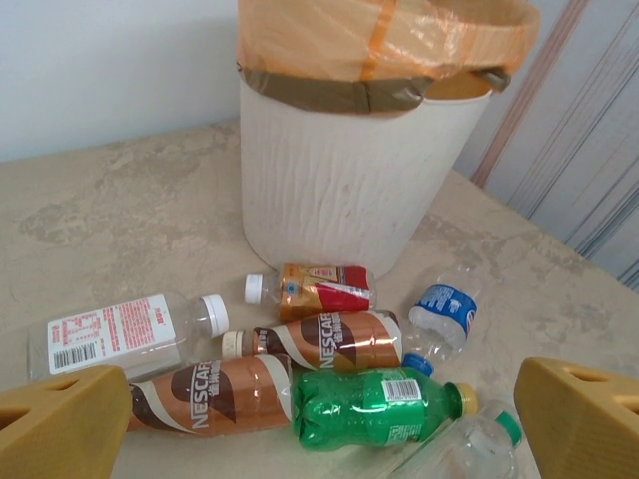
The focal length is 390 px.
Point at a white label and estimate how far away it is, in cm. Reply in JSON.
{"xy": [85, 339], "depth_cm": 31.3}
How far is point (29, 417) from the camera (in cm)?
6.8
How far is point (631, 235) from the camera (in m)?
0.60
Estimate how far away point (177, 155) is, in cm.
60.4
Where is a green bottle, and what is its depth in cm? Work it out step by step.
Location: (375, 406)
Opposite edges: (384, 370), (386, 445)
Size in the image = √((386 − 384)² + (445 − 370)²) = 75 px
True size ≈ 5.8 cm
Distance from the camera = focal length × true size ÷ size in the image = 390 × 5.8 ÷ 75 = 30.2 cm
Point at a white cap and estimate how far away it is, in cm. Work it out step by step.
Location: (214, 303)
Opposite edges: (212, 295), (221, 333)
Size in the image = √((221 − 212)² + (333 − 295)²) = 39 px
True size ≈ 3.7 cm
Distance from the camera = focal length × true size ÷ size in the image = 390 × 3.7 ÷ 39 = 37.0 cm
